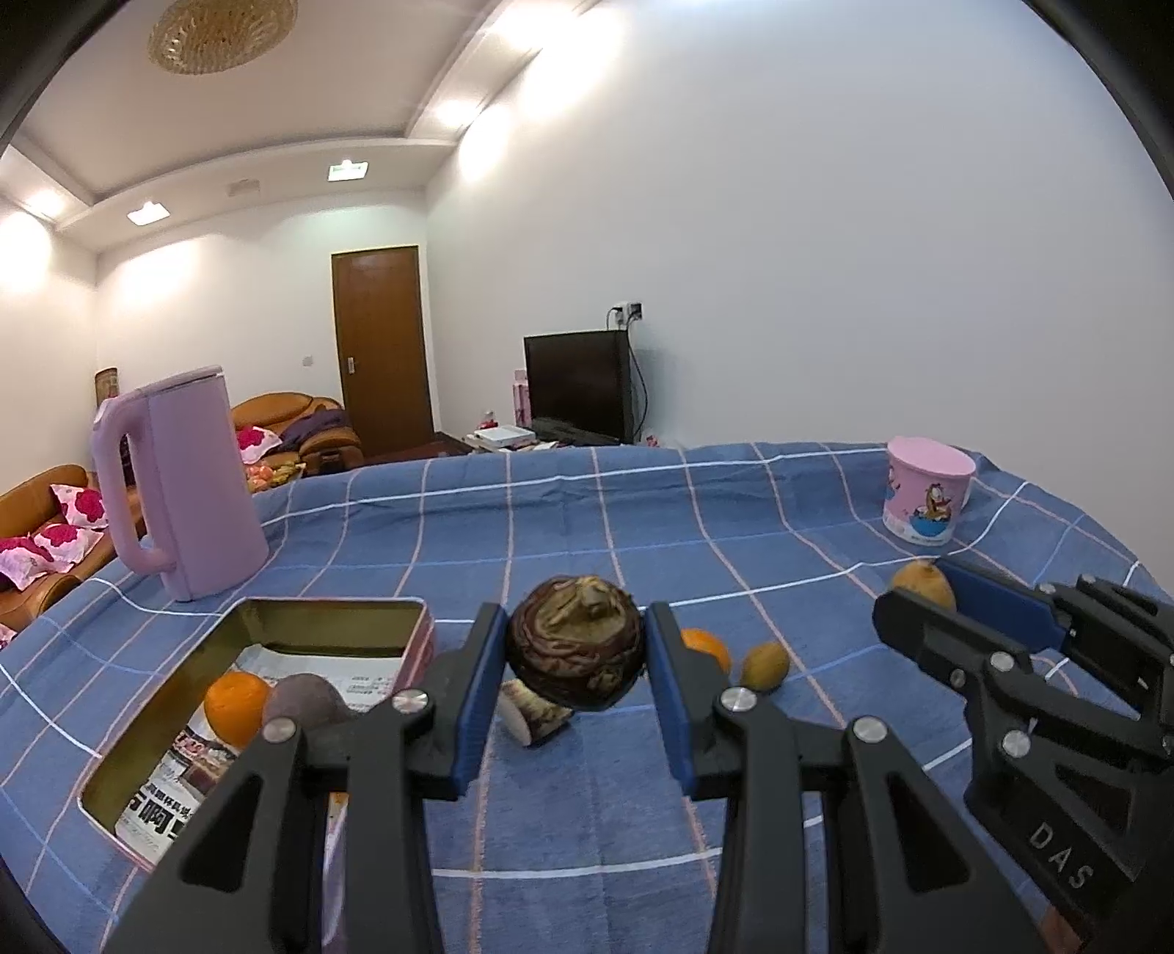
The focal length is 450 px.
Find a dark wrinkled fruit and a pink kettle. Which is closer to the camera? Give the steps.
Dark wrinkled fruit: at (577, 634), depth ≈ 10.7 cm
Pink kettle: at (205, 531), depth ≈ 32.2 cm
Depths: 10.7 < 32.2
Closer: dark wrinkled fruit
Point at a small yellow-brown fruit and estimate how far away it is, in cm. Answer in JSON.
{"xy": [768, 664], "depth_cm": 21.1}
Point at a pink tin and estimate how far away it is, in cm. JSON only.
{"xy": [927, 492], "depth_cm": 32.1}
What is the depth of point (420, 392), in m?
4.181
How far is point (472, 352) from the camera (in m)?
3.233
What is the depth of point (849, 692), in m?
0.197
